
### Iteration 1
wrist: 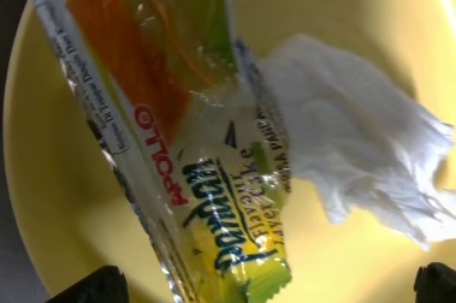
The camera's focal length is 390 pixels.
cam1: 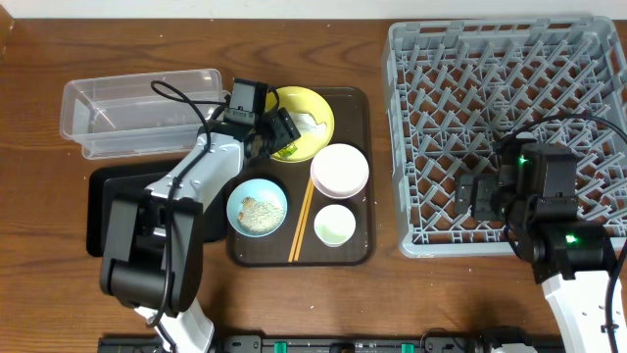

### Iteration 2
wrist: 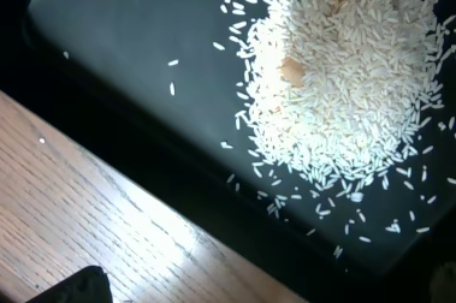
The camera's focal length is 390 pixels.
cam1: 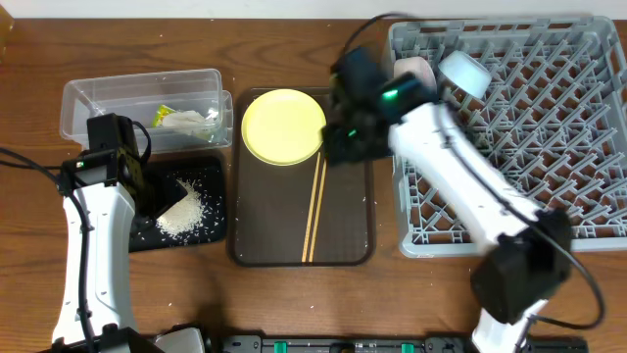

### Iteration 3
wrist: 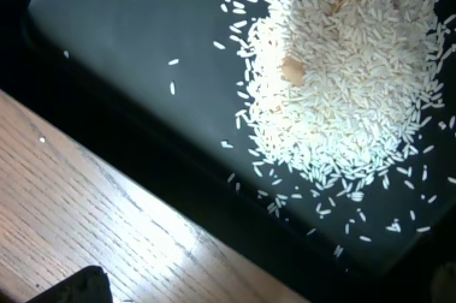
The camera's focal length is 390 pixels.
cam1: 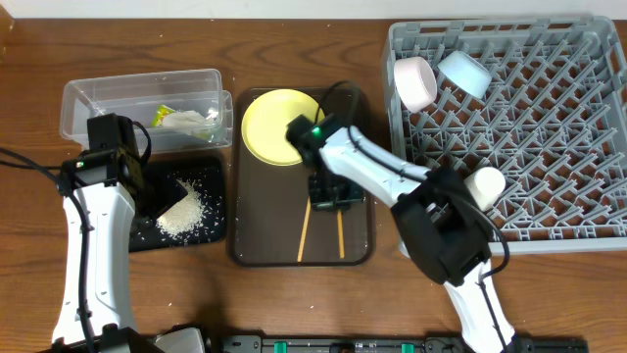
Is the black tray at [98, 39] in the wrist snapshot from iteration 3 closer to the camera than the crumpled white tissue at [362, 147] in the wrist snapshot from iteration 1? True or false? false
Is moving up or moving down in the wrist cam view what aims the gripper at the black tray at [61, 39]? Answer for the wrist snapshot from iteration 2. up
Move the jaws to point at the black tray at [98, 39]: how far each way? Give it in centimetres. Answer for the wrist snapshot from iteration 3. 8.9 centimetres left, 3.4 centimetres up
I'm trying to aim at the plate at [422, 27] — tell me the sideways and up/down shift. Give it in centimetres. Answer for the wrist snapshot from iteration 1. 6.1 centimetres right, 4.8 centimetres up
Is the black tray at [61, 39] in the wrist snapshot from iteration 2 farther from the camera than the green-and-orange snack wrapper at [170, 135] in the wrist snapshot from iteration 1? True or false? true
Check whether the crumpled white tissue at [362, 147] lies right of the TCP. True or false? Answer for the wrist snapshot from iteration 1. true
